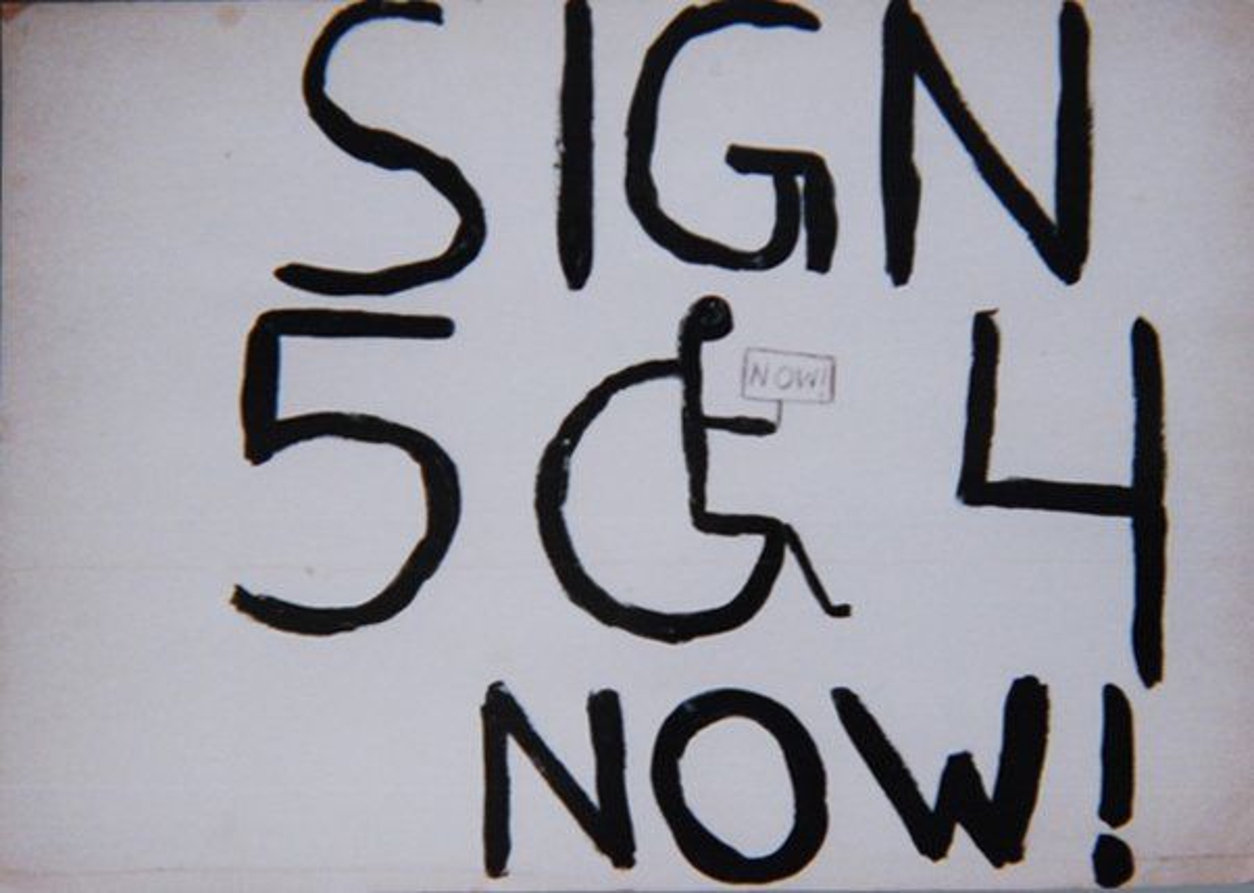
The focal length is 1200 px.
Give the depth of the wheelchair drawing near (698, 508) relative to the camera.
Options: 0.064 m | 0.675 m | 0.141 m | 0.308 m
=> 0.675 m
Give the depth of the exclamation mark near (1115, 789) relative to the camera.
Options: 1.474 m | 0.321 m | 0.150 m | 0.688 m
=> 0.688 m
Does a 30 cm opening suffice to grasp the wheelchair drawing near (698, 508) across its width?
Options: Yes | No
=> Yes
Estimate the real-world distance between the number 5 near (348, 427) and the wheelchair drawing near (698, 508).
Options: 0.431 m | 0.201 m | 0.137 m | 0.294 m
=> 0.201 m
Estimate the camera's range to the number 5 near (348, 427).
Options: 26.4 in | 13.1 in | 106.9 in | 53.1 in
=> 26.4 in
